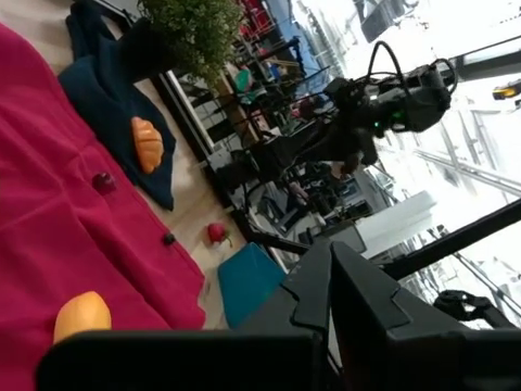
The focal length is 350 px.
Operator: Which vertical direction in the image is the smooth brown egg-shaped toy fruit at <85, 313> from the red cloth at <65, 242>? Answer up or down.
Robot: Down
Operator: State whether the gripper appears to the left or right of the red cloth at <65, 242> in the photo.
Robot: Right
Operator: Is the gripper situated to the left of the smooth brown egg-shaped toy fruit at <85, 313>?
Robot: No
